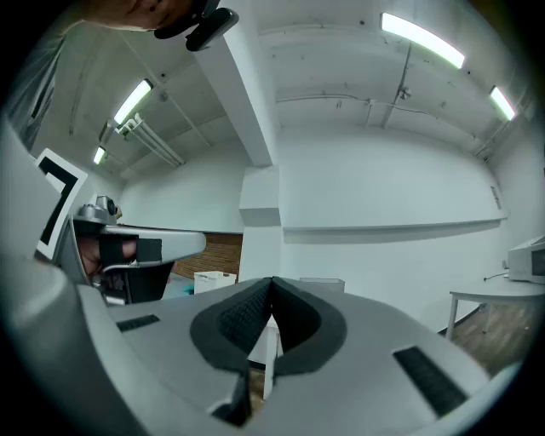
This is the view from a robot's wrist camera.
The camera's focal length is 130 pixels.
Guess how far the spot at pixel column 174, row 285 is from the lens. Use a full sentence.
The spot at pixel column 174, row 285 is at a depth of 40.6 inches.

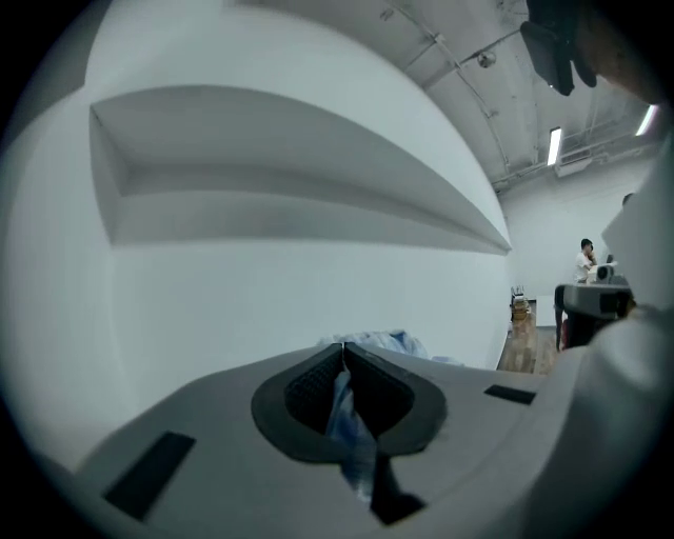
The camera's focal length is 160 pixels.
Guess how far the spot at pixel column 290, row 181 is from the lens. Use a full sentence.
The spot at pixel column 290, row 181 is at a depth of 11.2 inches.

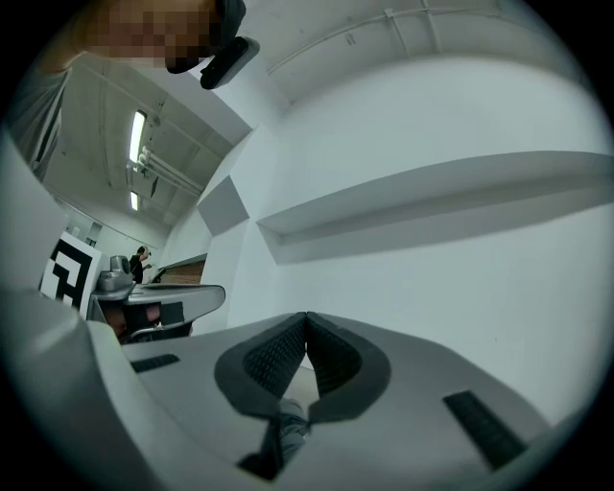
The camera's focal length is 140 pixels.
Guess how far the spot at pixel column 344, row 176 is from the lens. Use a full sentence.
The spot at pixel column 344, row 176 is at a depth of 15.7 inches.

